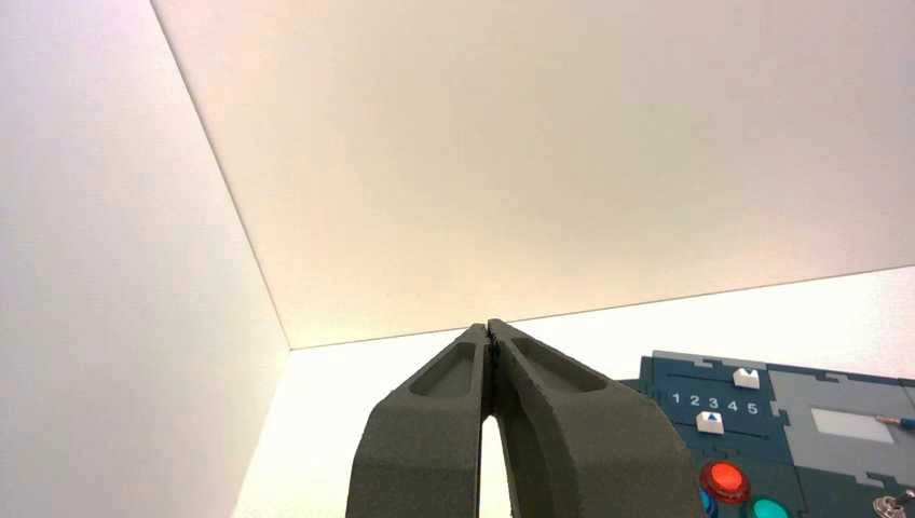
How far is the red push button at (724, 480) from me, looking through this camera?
33.9 cm.
